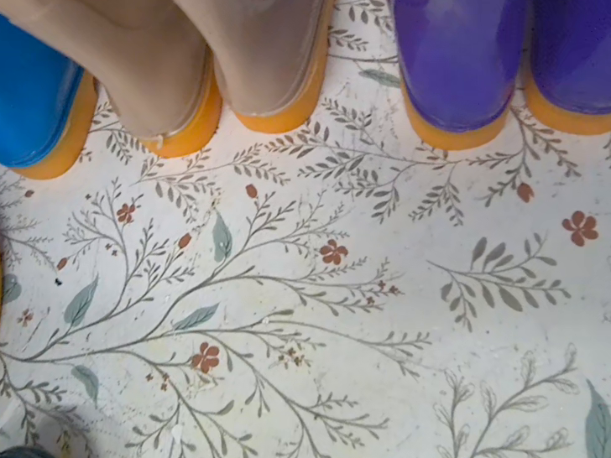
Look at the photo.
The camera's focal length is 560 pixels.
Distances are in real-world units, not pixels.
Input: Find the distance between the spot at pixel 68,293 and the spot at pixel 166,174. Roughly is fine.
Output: 9 cm
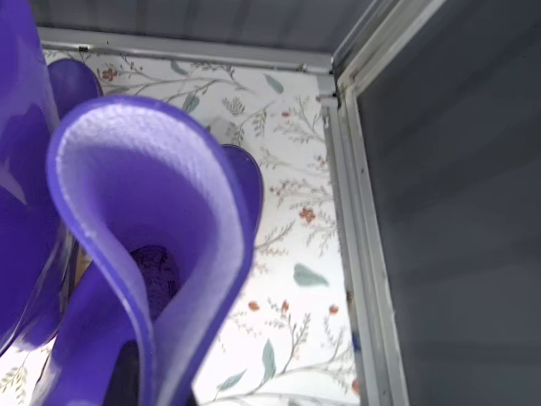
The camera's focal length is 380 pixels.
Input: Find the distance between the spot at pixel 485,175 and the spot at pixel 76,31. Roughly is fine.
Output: 40 cm
